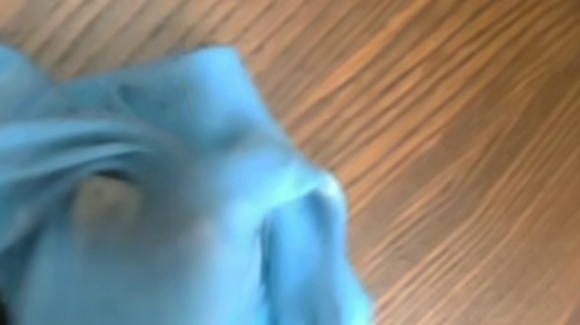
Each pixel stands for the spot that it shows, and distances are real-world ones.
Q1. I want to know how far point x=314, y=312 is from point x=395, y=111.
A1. ~0.091 meters

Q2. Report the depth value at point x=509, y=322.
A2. ~0.304 meters

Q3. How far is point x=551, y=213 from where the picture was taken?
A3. ~0.305 meters

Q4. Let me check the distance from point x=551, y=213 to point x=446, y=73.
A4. ~0.087 meters

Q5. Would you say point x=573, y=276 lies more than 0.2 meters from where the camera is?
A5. Yes

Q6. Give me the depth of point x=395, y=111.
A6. ~0.277 meters

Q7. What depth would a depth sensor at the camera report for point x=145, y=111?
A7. ~0.230 meters

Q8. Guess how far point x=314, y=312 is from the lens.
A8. ~0.251 meters

